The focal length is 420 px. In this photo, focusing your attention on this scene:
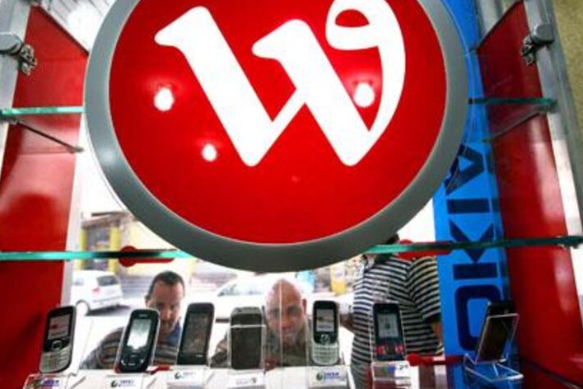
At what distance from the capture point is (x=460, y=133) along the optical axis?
742 mm

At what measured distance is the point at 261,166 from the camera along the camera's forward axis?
2.38 feet

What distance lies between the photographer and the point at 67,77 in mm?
1111

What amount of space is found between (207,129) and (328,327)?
0.49 meters

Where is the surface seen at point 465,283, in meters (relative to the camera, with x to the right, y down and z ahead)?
(0.53, 0.27, 1.28)

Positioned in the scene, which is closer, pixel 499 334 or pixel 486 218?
pixel 499 334

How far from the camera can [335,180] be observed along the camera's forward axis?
0.73 meters

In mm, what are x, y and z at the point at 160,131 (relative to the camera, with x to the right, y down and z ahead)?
(-229, -111, 739)

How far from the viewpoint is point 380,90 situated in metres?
0.76

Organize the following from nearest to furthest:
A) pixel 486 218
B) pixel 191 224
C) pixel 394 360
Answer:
1. pixel 191 224
2. pixel 394 360
3. pixel 486 218

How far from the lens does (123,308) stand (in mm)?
1032

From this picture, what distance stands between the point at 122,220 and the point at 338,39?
0.56 meters

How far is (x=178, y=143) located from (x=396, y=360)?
0.62m

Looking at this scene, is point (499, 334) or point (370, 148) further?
point (499, 334)

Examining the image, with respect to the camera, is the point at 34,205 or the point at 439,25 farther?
the point at 34,205

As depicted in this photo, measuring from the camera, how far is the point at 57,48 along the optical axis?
107 centimetres

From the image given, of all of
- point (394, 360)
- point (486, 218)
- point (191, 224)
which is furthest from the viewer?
point (486, 218)

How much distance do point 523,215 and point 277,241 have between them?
0.66 meters

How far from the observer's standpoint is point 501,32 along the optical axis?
1.06 meters

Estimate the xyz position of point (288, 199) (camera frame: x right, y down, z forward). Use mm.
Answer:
(-5, 8, 718)

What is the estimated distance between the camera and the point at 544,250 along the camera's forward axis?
920mm

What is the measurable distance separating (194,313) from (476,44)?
1077 mm

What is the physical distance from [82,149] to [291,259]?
0.77 m
